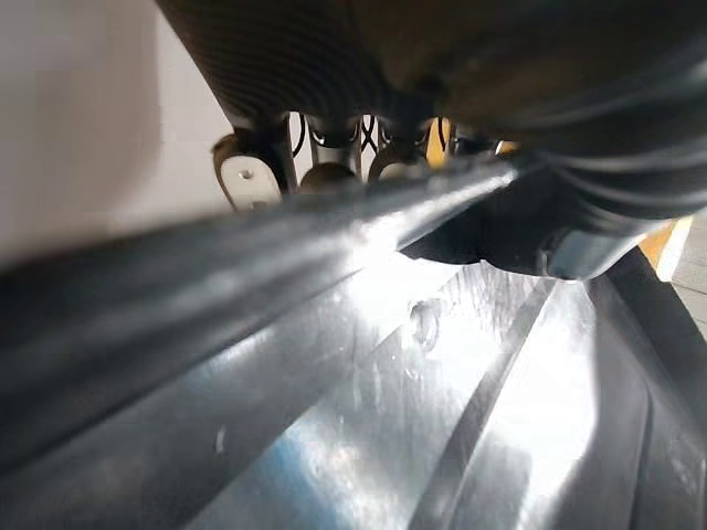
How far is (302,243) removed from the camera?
6.0 centimetres

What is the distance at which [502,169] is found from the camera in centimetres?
6.6

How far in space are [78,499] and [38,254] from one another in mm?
51

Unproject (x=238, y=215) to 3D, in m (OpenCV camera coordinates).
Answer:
(-0.022, -0.010, 0.058)

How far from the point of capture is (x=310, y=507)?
0.089 meters

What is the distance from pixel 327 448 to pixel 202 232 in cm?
6.9

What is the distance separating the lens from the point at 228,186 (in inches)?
3.25

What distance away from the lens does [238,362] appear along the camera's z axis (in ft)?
0.277

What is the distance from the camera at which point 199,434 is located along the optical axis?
7.7 centimetres

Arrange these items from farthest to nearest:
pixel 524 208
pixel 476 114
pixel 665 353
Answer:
pixel 665 353 > pixel 524 208 > pixel 476 114

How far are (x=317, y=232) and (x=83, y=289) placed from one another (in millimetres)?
35

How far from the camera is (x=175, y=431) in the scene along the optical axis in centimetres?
7.4

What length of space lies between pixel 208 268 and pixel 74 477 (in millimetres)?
52

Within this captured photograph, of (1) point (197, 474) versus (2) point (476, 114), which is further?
(1) point (197, 474)

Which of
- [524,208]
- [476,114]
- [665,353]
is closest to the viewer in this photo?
[476,114]

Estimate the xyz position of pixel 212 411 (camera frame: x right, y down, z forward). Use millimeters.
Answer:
(-36, 32, 79)

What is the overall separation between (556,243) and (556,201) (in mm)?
10

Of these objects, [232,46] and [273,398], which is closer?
[232,46]

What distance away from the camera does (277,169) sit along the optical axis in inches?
3.26

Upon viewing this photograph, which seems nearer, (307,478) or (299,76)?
(299,76)

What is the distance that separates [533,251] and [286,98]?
0.200 feet

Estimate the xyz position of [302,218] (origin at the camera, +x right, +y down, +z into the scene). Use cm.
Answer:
(-1.1, -1.0, 6.0)

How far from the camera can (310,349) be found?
0.312 ft
